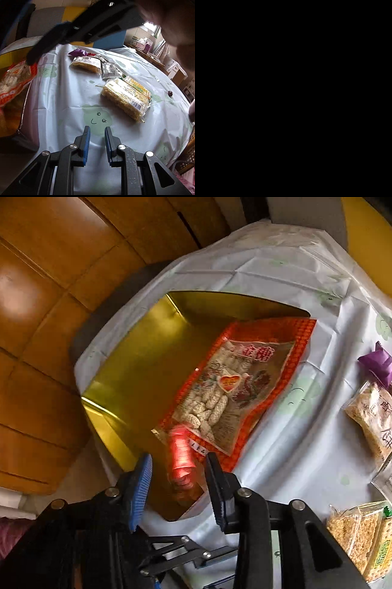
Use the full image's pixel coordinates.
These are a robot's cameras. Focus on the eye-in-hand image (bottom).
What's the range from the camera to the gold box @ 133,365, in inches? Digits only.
13.2
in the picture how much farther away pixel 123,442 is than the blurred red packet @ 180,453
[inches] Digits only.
3.1
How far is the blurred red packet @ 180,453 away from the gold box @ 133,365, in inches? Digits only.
8.7
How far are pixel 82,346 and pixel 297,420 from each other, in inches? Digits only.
28.6
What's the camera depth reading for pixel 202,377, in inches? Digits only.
9.1
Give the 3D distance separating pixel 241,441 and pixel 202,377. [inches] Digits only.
4.2
